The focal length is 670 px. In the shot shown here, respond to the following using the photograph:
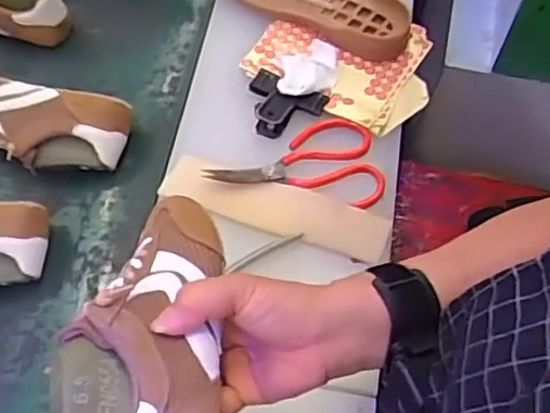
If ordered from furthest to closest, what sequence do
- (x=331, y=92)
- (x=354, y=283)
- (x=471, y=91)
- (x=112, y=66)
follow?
(x=471, y=91), (x=112, y=66), (x=331, y=92), (x=354, y=283)

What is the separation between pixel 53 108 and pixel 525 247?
52.7 centimetres

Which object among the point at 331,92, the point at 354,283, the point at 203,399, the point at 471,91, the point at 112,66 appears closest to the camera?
the point at 203,399

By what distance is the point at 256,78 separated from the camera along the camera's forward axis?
0.772 m

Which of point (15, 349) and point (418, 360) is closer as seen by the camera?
point (418, 360)

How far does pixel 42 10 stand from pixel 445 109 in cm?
56.4

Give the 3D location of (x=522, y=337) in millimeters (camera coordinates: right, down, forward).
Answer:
(106, 56, 289)

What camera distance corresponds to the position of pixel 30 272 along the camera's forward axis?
69.1 cm

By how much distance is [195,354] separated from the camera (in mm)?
389

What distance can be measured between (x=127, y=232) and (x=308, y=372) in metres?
0.383

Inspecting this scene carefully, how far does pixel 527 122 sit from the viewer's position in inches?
37.47

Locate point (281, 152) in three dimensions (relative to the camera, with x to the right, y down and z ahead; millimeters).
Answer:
(7, -59, 735)

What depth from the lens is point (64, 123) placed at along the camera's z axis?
74.0cm

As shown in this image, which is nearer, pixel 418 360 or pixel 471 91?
pixel 418 360

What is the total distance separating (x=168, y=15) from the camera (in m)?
0.932

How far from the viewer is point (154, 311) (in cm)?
39.9

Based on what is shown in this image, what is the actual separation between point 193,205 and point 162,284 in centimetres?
8.7

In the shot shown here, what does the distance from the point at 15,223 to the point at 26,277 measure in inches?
2.28

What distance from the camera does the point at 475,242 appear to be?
45.2cm

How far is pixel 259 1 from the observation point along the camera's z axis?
2.663 ft

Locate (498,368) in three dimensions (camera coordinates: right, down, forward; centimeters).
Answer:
(9.7, 7.0, 29.1)

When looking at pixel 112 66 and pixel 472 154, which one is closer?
pixel 112 66

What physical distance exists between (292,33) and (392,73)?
0.130m
